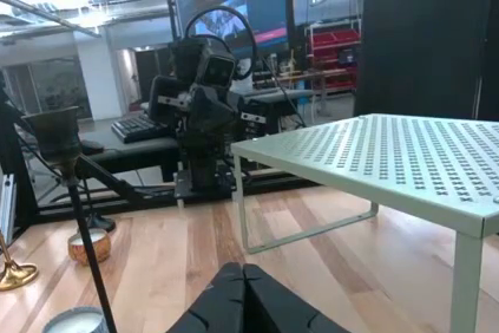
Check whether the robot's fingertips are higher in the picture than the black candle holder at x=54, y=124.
no
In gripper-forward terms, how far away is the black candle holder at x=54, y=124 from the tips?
approximately 13.0 cm
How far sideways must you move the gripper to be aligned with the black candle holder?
9.9 cm to the left
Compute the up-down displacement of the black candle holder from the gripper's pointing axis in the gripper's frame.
2.6 cm up
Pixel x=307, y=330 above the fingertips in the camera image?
no
